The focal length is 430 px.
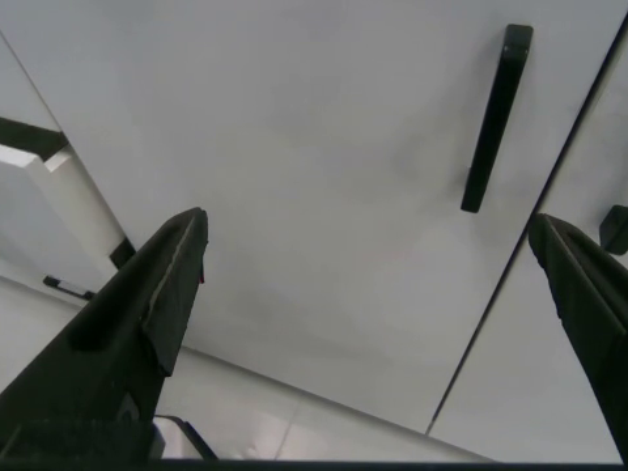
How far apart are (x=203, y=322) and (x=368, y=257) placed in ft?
1.126

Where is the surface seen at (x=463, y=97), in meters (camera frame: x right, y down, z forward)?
(0.079, -0.073, 0.223)

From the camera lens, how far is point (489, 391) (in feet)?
1.412

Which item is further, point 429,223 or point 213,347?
point 213,347

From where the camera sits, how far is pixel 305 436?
2.122ft

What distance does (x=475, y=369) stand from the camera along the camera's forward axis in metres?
0.411

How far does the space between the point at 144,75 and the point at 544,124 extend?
258 mm

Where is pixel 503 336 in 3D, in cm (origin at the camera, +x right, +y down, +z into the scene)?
(16.0, 8.6, 35.6)

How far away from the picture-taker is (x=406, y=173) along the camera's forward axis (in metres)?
0.278

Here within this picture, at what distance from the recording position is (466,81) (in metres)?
0.216

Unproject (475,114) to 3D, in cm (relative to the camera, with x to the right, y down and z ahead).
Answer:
(8.7, -6.5, 22.6)

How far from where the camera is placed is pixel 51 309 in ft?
2.780

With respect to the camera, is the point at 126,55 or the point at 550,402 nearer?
the point at 126,55

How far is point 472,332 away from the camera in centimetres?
37.0

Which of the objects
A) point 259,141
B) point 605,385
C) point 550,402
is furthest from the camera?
point 550,402

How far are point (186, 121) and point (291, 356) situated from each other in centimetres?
35.2

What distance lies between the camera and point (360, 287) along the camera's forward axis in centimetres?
39.2

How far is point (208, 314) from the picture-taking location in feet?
1.920

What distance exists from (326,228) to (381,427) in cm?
42.2

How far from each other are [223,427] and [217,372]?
3.48 inches

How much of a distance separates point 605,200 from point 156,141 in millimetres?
319

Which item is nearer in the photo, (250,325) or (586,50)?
(586,50)

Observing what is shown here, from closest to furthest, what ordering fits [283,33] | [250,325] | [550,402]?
[283,33], [550,402], [250,325]
